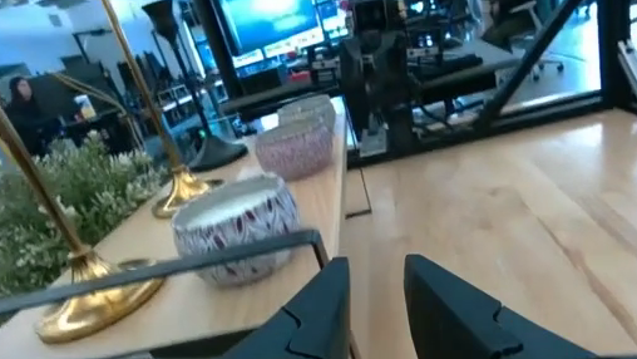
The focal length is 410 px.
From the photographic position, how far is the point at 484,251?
1.332 ft

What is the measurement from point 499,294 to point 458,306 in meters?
0.311

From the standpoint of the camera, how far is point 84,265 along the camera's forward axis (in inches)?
8.26

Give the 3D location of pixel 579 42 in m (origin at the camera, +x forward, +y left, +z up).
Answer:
(0.702, -0.461, 0.242)

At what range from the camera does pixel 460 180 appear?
1.914ft

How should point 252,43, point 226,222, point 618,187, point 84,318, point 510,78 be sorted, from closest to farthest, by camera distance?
point 226,222 → point 84,318 → point 618,187 → point 510,78 → point 252,43

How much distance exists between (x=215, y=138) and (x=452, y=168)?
1.200ft

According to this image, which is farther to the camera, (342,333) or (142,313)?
(142,313)

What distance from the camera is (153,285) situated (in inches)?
8.47

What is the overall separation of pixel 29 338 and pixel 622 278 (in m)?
0.412

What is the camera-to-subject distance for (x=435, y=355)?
0.079 meters

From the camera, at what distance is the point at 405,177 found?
0.656m

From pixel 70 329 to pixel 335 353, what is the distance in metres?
0.180

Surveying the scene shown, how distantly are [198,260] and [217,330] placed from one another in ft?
0.099

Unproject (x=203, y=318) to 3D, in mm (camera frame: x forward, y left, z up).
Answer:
(176, 50, -61)

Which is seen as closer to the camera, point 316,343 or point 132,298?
point 316,343

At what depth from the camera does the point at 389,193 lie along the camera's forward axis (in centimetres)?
61.5

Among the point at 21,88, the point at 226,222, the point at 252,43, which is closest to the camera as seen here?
the point at 226,222

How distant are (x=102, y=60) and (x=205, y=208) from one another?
522.3cm

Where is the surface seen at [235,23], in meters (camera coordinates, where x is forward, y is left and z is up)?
(1.089, 0.217, 0.407)

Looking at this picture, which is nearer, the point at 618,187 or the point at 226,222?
the point at 226,222

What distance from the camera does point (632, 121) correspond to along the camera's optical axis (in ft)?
1.959

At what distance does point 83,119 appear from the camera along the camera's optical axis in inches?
163.94
